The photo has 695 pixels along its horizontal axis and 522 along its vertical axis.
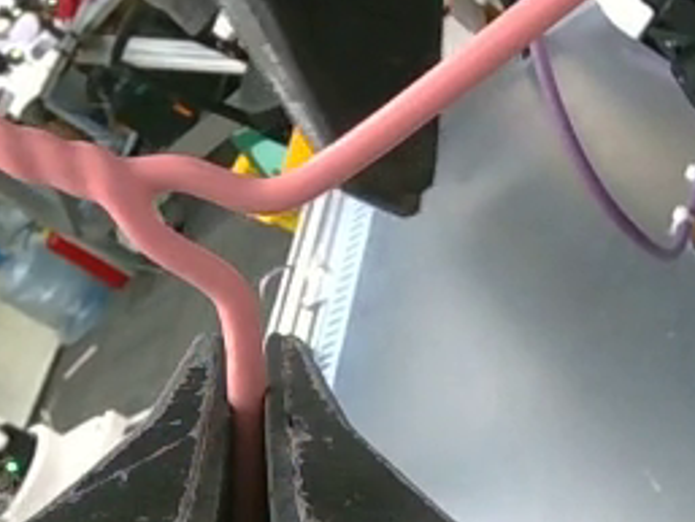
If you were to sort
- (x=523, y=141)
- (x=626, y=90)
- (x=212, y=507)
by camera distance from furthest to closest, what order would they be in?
(x=523, y=141)
(x=626, y=90)
(x=212, y=507)

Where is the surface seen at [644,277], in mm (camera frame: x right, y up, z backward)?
(166, -9, -606)

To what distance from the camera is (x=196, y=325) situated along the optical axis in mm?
3241

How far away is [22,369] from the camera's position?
14.235 ft

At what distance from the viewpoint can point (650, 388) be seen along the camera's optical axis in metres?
0.558

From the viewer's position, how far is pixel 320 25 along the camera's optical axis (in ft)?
0.452

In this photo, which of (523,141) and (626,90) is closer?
(626,90)

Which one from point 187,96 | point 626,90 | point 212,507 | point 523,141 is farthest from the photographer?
point 187,96

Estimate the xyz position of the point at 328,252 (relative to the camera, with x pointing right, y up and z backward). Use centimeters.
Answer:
(-1.8, 0.8, -93.0)

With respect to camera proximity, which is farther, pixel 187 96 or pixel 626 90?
pixel 187 96

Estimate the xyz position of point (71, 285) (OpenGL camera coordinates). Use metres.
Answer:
(-1.060, -0.092, -4.019)

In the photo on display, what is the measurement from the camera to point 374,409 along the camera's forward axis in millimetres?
756

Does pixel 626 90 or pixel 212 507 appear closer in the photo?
pixel 212 507

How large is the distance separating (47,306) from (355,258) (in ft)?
11.035

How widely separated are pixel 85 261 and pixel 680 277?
366.0 cm

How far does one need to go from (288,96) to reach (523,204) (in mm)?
620

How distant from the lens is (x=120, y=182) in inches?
4.42

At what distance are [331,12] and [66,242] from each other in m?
4.023

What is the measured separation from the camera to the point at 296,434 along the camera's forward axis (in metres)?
0.104

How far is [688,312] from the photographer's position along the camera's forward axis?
0.565 m

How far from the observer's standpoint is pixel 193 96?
2.967 metres

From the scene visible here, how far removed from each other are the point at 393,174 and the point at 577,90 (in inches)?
25.94

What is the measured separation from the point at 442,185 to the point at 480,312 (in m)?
0.162
